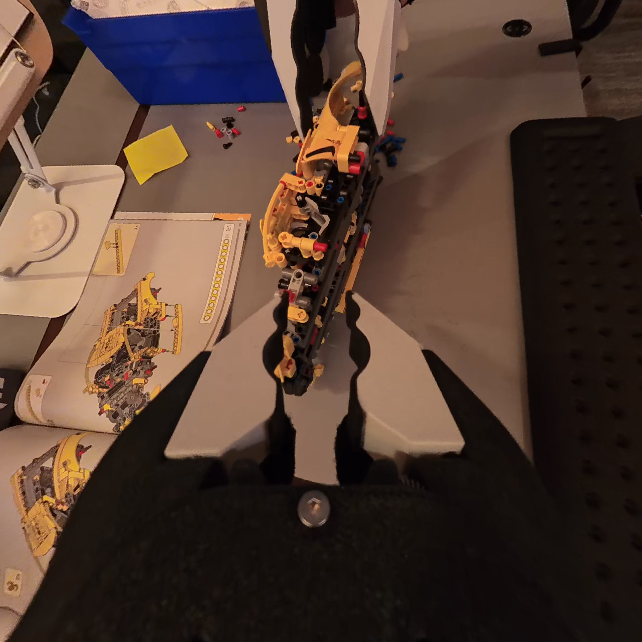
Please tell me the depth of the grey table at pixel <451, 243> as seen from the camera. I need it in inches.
approximately 11 inches
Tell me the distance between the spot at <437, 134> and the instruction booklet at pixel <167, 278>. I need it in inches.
approximately 14 inches
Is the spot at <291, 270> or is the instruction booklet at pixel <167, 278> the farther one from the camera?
the instruction booklet at pixel <167, 278>
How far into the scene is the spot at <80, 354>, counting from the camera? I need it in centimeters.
approximately 28 centimeters
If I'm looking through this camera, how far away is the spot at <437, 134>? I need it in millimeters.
approximately 327 millimeters
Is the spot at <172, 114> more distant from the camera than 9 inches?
yes
